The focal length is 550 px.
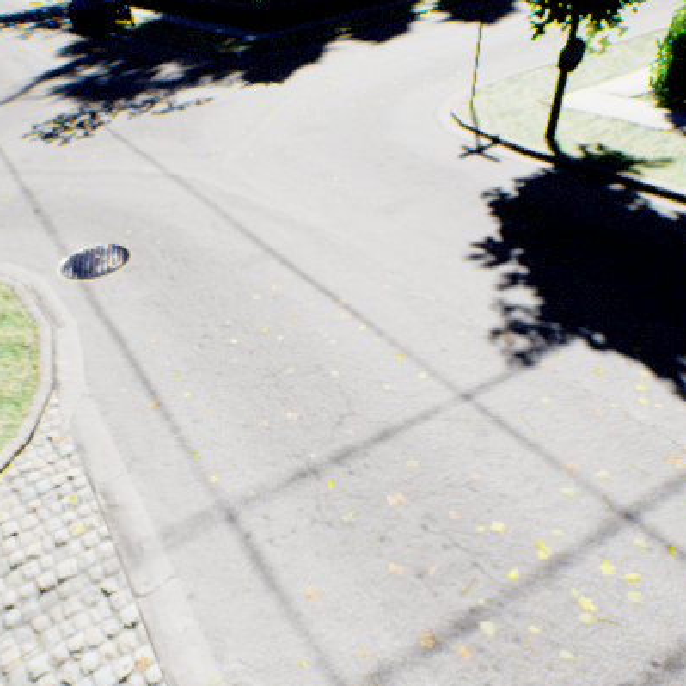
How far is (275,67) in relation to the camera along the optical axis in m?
18.3

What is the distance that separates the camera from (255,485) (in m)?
4.90

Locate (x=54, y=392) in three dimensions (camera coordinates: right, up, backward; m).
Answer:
(-3.40, -0.58, -6.05)

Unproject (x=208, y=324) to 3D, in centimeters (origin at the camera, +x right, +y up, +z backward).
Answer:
(-177, 23, -707)

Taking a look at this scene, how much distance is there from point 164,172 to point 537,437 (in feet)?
31.1

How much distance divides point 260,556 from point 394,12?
24.0m

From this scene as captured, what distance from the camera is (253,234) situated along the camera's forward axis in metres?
9.09

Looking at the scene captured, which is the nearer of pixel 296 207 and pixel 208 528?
pixel 208 528

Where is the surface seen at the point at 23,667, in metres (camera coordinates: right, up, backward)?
(-2.34, -2.38, -3.52)

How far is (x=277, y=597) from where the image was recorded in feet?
13.2

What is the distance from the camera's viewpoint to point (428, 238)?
8.65 metres

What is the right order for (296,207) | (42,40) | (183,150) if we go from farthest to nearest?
(42,40) > (183,150) > (296,207)

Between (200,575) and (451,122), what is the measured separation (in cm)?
1121

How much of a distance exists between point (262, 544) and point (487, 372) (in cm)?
309

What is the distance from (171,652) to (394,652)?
5.28 ft

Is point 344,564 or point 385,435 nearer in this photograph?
point 344,564

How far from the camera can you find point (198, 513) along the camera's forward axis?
15.2ft

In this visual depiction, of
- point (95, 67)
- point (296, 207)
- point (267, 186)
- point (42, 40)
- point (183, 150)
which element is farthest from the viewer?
point (42, 40)

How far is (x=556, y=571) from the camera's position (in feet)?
13.8

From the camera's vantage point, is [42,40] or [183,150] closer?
[183,150]

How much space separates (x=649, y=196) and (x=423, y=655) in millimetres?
8153

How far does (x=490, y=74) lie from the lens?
51.1ft

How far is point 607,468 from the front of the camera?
5035 mm
